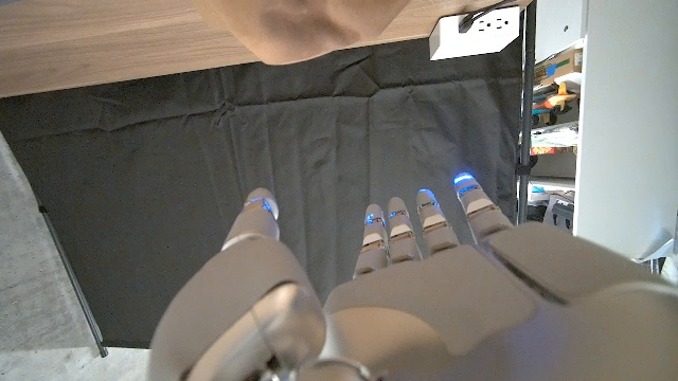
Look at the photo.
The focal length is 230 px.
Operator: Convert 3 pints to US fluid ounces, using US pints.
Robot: 48 fluid ounces
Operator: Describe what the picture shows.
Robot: A robot hand with glowing blue lights on its fingertips reaches out in front of a hanging black cloth, with a wooden surface and a white power outlet box above and cluttered shelves at the right.
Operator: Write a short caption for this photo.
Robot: Robot hand before a black cloth
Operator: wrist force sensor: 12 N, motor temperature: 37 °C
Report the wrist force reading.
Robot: 12 N
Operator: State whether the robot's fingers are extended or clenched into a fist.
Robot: The fingers are extended rather than clenched.
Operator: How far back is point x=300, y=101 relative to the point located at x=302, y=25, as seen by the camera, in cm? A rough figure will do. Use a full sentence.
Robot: Subtracting the depth of the point located at x=302, y=25 from that of point x=300, y=101 gives 45 cm.
